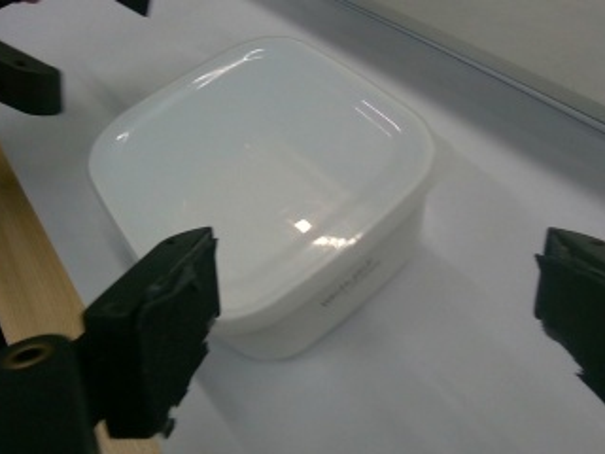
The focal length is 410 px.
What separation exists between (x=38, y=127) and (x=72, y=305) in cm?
14.8

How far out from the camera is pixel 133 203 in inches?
6.36

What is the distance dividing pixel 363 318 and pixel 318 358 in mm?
27

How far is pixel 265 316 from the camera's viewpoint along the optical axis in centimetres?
13.2

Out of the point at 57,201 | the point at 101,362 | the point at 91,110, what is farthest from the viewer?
the point at 91,110

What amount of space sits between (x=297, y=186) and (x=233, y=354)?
9.0 cm

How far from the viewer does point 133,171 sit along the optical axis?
170 millimetres

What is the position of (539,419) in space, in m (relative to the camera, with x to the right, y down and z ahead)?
(0.091, 0.073, 0.148)

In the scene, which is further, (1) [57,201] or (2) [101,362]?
(1) [57,201]

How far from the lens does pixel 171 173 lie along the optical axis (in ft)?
0.537

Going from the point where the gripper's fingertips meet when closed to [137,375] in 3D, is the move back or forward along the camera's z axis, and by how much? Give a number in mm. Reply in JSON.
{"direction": "back", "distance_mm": 45}

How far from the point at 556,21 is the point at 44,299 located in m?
0.348

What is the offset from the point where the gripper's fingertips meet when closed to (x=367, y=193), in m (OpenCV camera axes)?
(0.003, -0.018, 0.026)

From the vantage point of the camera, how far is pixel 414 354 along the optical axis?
171 mm

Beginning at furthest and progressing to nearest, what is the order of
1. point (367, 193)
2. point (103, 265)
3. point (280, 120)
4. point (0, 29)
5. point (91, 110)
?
point (0, 29) → point (91, 110) → point (103, 265) → point (280, 120) → point (367, 193)

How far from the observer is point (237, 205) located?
0.486 feet

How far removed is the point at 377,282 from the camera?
18.8 cm

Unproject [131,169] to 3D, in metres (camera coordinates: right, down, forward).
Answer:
(-0.067, -0.023, 0.170)

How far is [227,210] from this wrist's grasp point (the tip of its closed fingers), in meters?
0.060

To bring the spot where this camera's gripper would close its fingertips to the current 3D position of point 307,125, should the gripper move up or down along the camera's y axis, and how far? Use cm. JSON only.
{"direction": "up", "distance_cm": 4.5}

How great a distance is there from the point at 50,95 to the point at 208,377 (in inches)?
5.21

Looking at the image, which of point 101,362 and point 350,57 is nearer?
point 101,362

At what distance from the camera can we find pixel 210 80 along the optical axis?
18.6cm

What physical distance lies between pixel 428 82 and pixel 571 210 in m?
0.119

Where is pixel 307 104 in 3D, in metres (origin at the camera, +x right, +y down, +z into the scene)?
(0.002, -0.049, 0.165)

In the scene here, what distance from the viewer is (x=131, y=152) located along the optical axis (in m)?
0.175

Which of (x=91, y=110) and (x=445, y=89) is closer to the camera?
(x=445, y=89)
